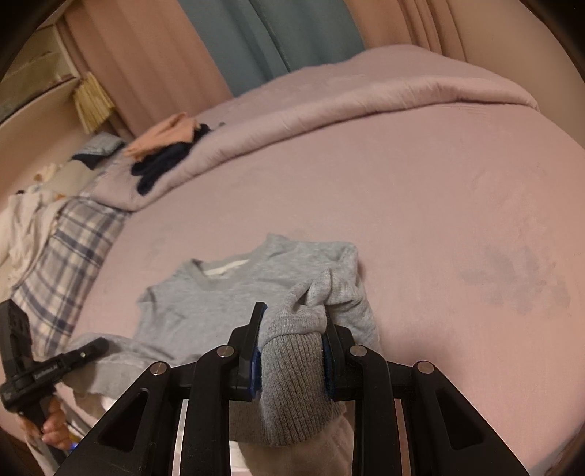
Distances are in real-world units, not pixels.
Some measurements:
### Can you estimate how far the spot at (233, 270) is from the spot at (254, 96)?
about 987mm

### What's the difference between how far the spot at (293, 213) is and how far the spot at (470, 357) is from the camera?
about 204mm

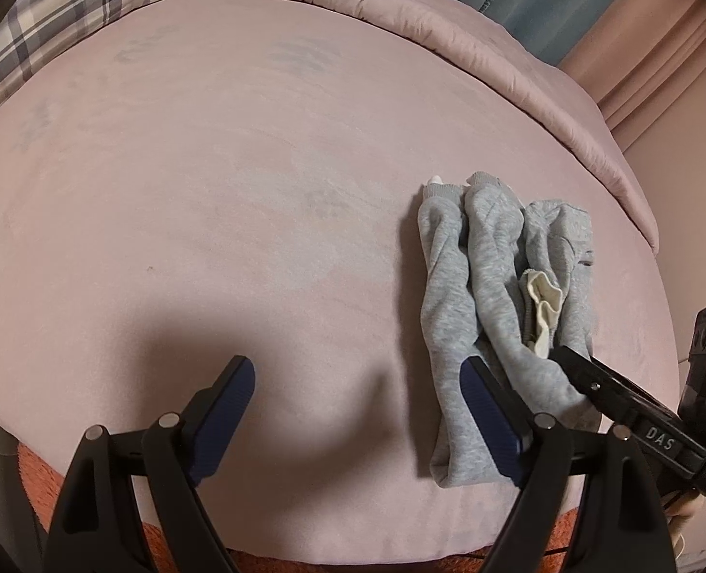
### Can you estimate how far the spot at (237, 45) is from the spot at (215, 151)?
about 211mm

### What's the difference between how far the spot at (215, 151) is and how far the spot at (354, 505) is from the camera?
about 56mm

